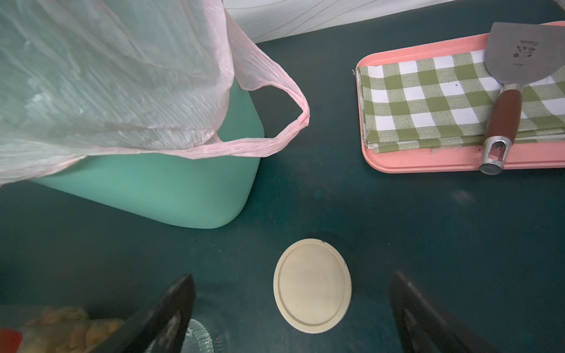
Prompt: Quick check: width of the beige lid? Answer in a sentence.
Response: It measures about 8.0 centimeters.

